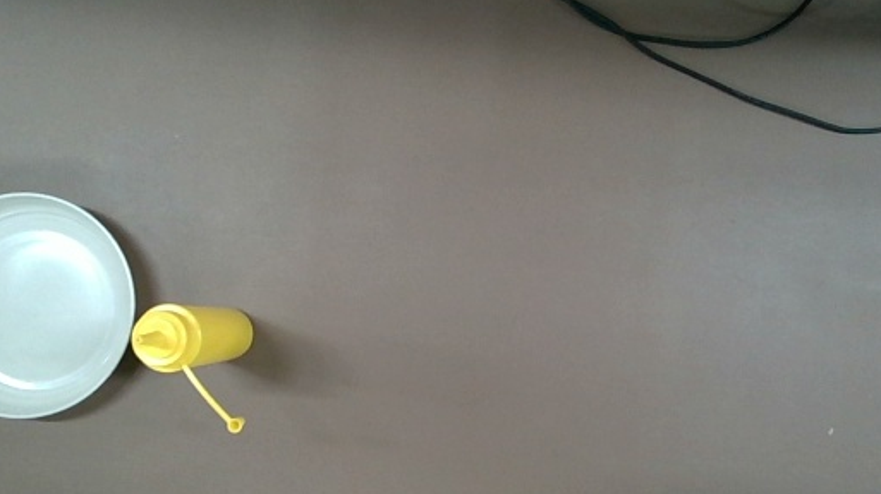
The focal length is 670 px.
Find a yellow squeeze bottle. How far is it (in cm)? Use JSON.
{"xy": [177, 337], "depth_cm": 45.2}
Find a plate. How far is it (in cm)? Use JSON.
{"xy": [19, 306], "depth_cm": 59.7}
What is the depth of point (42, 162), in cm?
60.9
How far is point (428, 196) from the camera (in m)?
0.60
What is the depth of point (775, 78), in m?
0.61
